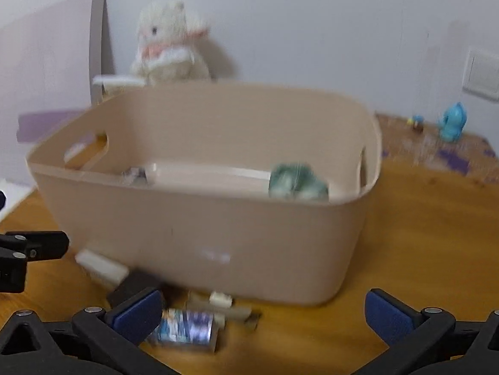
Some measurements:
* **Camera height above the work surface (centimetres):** 21.8
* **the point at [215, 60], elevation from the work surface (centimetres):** 8.3
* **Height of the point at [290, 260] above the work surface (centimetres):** 6.7
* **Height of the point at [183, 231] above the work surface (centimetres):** 8.2
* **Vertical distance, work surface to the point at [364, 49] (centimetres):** 12.6
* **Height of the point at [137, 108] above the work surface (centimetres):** 9.2
